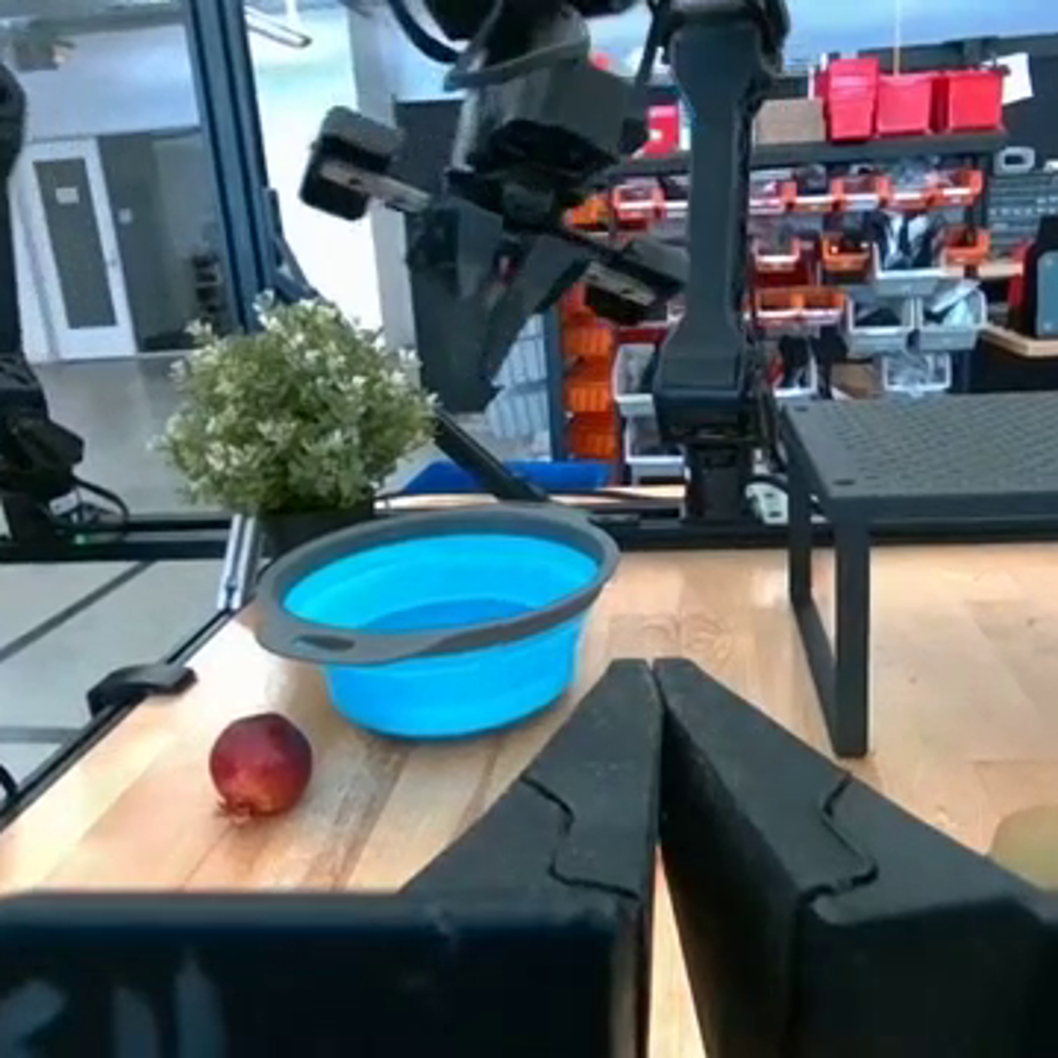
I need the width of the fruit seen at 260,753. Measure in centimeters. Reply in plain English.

To grasp the fruit seen at 260,753, the gripper must open about 4.4 cm.

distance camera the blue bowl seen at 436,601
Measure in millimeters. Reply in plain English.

The distance between the lens and the blue bowl seen at 436,601 is 608 mm.

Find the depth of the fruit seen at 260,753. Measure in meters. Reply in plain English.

In camera coordinates, the fruit seen at 260,753 has a depth of 0.443 m.

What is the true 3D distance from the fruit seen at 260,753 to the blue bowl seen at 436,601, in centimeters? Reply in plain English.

In the real scene, the fruit seen at 260,753 and the blue bowl seen at 436,601 are separated by 18.7 cm, point to point.

